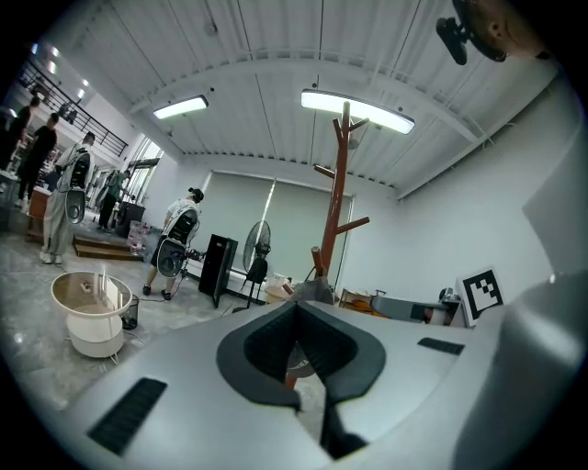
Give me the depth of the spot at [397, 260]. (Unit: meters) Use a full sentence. Seen from the camera, the spot at [397, 260] lies at a depth of 2.351m.
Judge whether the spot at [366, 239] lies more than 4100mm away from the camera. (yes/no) No.
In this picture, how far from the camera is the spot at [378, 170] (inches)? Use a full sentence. Looking through the camera, the spot at [378, 170] is about 86.2in away.
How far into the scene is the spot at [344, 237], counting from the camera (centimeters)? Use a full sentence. Looking through the camera, the spot at [344, 237] is about 268.6cm away.
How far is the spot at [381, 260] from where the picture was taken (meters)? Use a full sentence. The depth of the spot at [381, 260] is 2.393m.
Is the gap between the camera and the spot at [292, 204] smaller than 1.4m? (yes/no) No.
